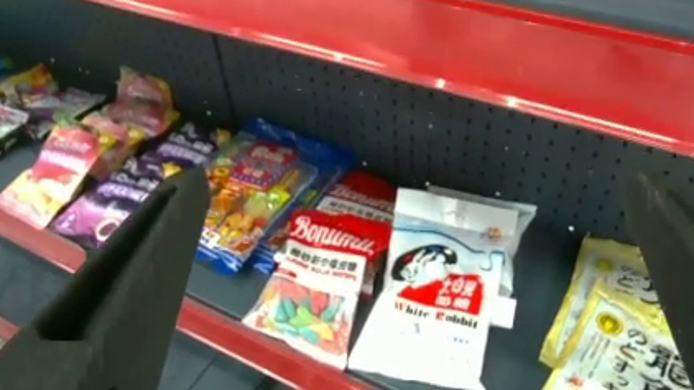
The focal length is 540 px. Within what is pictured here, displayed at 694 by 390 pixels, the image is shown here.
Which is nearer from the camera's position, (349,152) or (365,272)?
(365,272)

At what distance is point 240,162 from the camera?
74.8cm

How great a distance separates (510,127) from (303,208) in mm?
276

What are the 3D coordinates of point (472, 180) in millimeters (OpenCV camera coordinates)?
(164, -18, 691)

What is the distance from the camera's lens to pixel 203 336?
25.11 inches

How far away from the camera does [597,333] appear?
1.773ft

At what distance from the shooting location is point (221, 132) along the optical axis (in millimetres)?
829

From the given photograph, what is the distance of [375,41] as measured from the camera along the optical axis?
0.246m

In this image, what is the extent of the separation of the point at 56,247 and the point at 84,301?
2.364 ft

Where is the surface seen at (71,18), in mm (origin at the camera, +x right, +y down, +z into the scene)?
(-445, -285, 901)

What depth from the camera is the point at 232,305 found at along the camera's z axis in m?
0.626

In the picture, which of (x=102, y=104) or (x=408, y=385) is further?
(x=102, y=104)

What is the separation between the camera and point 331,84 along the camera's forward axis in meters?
0.705

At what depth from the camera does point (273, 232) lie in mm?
680

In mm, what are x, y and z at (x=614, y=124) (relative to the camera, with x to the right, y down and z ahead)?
(106, -28, 208)

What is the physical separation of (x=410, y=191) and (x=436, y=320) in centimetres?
16.0

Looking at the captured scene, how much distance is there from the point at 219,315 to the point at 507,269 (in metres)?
0.336

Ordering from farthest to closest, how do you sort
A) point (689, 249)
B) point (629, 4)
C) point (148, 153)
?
1. point (148, 153)
2. point (629, 4)
3. point (689, 249)

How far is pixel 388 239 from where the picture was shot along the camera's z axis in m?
0.626

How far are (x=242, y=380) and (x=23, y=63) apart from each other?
0.734 metres

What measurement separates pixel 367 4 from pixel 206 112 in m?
0.674

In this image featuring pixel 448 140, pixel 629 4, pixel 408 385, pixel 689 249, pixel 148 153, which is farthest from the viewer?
pixel 148 153
